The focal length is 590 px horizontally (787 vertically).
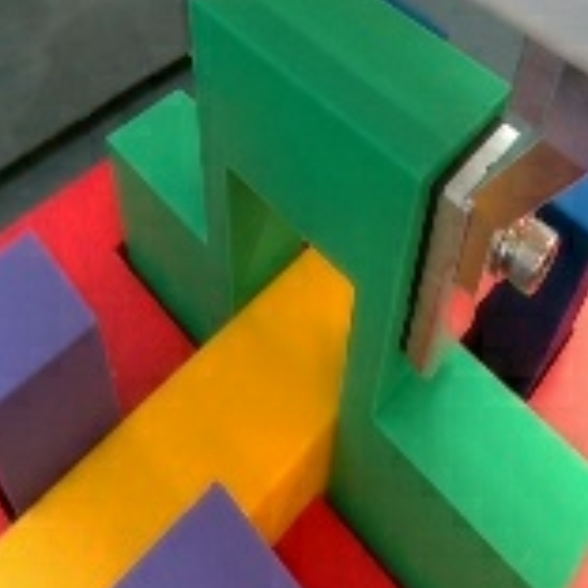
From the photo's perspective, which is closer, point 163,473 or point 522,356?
point 163,473

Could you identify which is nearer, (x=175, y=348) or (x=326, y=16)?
(x=326, y=16)

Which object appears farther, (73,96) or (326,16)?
(73,96)

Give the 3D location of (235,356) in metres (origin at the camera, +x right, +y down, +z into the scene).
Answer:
(-0.016, 0.013, 0.159)

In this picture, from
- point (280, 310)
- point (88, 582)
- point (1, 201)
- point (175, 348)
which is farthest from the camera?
point (1, 201)

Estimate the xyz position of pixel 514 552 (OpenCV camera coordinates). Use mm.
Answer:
(48, 42, 125)

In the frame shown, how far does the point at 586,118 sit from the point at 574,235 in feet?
0.249

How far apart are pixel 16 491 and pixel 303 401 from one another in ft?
0.234

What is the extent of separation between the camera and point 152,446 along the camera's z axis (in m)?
0.144

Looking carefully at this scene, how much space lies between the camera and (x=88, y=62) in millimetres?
331

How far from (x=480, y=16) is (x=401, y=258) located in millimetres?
356

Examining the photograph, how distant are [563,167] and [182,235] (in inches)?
4.53

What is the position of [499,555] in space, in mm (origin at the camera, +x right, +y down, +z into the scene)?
(45, 43, 125)

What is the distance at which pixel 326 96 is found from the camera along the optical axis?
4.44 inches

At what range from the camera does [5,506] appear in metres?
0.164

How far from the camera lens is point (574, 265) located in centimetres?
16.0

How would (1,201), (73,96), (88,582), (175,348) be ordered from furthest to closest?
(73,96)
(1,201)
(175,348)
(88,582)

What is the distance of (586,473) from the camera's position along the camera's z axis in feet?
0.449

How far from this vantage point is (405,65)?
0.119 meters

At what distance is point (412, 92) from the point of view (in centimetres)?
11.5

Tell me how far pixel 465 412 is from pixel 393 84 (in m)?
0.064

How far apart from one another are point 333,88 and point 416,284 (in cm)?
3.4

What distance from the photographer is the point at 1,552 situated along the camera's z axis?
12.8cm
